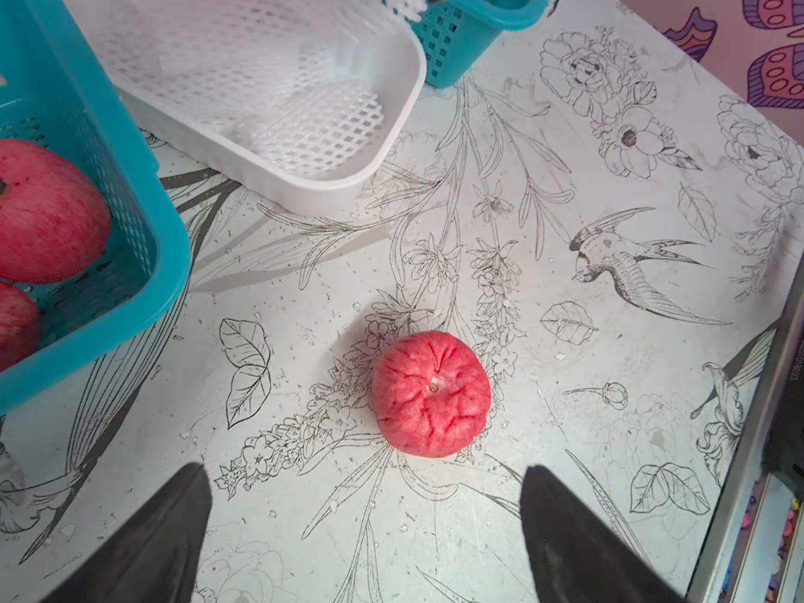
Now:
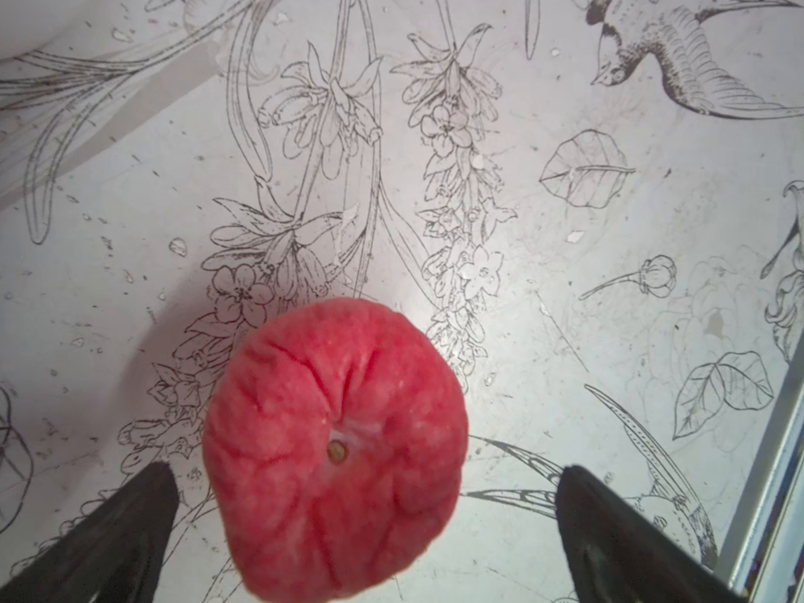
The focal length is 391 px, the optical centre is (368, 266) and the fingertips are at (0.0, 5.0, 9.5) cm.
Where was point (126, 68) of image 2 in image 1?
[352, 228]
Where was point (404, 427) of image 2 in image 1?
[464, 377]
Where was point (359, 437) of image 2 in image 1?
[444, 380]
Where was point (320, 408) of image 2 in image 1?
[432, 361]
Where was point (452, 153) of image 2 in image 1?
[493, 296]
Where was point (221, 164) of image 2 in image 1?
[383, 275]
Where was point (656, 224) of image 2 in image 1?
[613, 363]
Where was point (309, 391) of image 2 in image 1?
[429, 353]
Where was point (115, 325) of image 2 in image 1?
[322, 334]
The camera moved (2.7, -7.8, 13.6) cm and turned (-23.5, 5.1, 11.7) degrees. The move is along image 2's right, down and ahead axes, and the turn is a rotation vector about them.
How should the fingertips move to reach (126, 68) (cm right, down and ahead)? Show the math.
Same point in image 1: (352, 228)
Lens distortion: small
With the camera's turn undone = (352, 228) rotated by (23.5, -5.1, -11.7) degrees = (285, 58)
Parallax in x = 285 - 126 = 159 px
Pixels from centre = 285 - 368 = -83 px
Depth = (focal length * move right - pixels from centre * move ahead) / parallax = (391 * 2.7 - (-83) * 13.6) / 159 = (1055.7 - (-1128.8)) / 159 = 2184.5 / 159 = 13.7 cm
Right of the camera: about -8.4 cm
Down from the camera: about -6.6 cm
From the fingertips = (right, down, depth) - fingertips = (-8.4, -6.6, 13.7) - (0.0, 5.0, 9.5) = (-8.4, -11.6, 4.2) cm
Between the fingers? no
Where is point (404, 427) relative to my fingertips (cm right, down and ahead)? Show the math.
Same point in image 1: (464, 377)
Lens distortion: small
With the camera's turn undone = (464, 377) rotated by (23.5, -5.1, -11.7) degrees = (429, 197)
Parallax in y = 197 - 427 = -230 px
Pixels from centre = 197 - 266 = -69 px
Depth = (focal length * move down - pixels from centre * move ahead) / parallax = (391 * (-7.8) - (-69) * 13.6) / (-230) = (-3049.8 - (-938.4)) / (-230) = -2111.4 / (-230) = 9.2 cm
Right of the camera: about 0.9 cm
Down from the camera: about 3.5 cm
From the fingertips = (right, down, depth) - fingertips = (0.9, 3.5, 9.2) - (0.0, 5.0, 9.5) = (0.9, -1.5, -0.3) cm
Between the fingers? maybe
